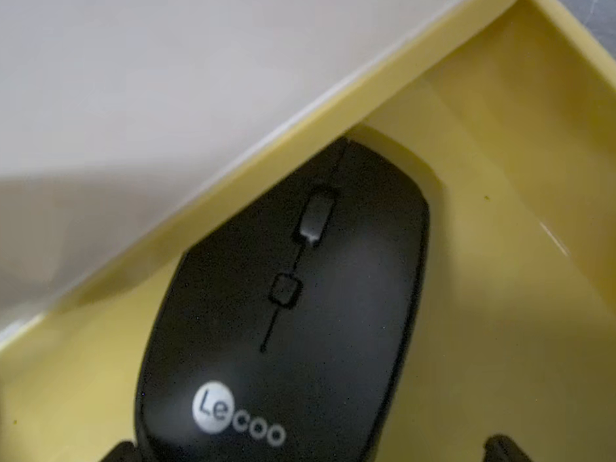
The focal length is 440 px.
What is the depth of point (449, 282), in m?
0.123
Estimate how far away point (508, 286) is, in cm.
12.1
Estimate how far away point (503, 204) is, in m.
0.126
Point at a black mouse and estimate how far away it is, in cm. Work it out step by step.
Location: (287, 314)
Edge pixels: (161, 307), (396, 381)
Span in pixels = √((396 - 161)² + (381 - 307)²) = 246 px
Actual span ≈ 5.5 cm
Distance = focal length · actual span / span in pixels = 440 · 5.5 / 246 = 9.8 cm
